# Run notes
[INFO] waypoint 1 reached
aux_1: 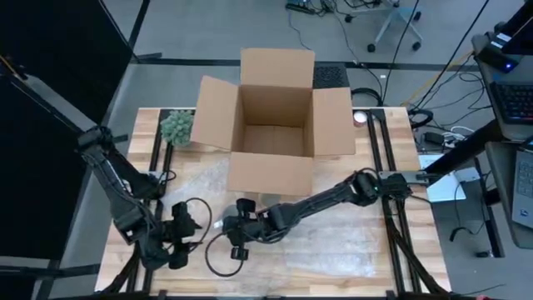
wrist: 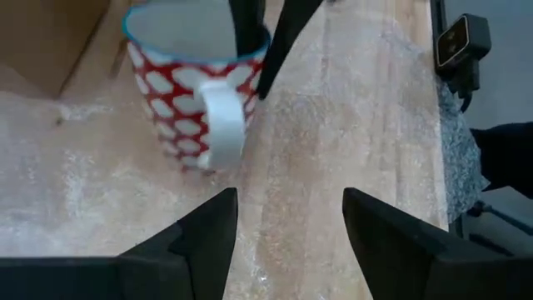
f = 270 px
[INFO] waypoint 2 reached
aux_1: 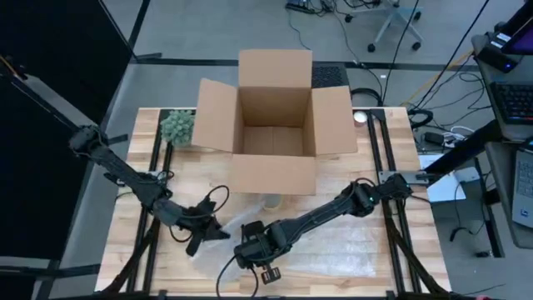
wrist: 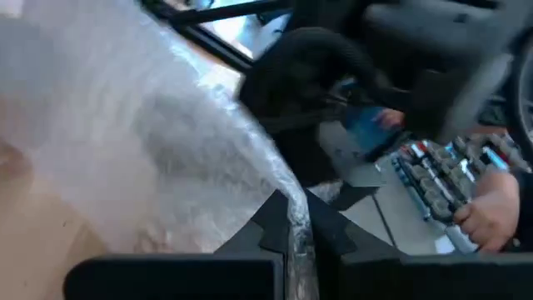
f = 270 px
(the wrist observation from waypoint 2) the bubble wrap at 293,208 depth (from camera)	0.085 metres
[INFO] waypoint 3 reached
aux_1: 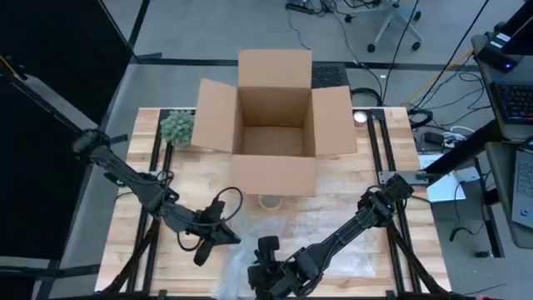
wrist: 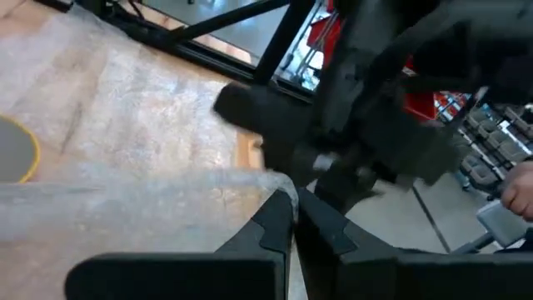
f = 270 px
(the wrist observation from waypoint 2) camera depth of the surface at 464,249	0.741 metres
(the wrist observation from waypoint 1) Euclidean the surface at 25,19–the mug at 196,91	0.179 metres
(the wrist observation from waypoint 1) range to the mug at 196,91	0.137 metres
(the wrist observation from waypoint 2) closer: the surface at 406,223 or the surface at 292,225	The surface at 292,225
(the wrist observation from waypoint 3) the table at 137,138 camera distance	0.376 metres
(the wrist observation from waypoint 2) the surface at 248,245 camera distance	0.061 metres
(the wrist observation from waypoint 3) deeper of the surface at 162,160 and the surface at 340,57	The surface at 162,160
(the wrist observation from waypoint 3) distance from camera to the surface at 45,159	0.295 metres
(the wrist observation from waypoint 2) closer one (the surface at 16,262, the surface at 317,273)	The surface at 317,273
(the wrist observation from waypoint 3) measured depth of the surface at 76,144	0.324 metres
